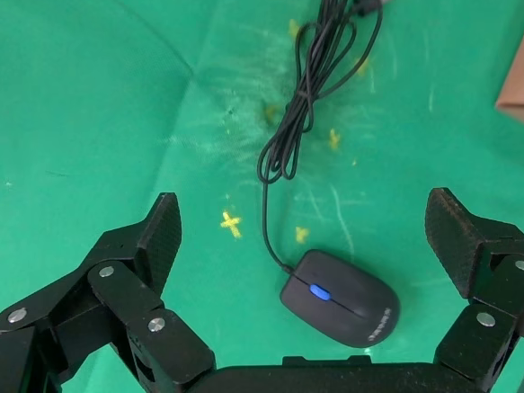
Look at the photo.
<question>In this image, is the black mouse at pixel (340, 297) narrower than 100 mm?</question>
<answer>Yes.</answer>
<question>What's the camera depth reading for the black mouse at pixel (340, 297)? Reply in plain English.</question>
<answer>Around 289 mm.</answer>
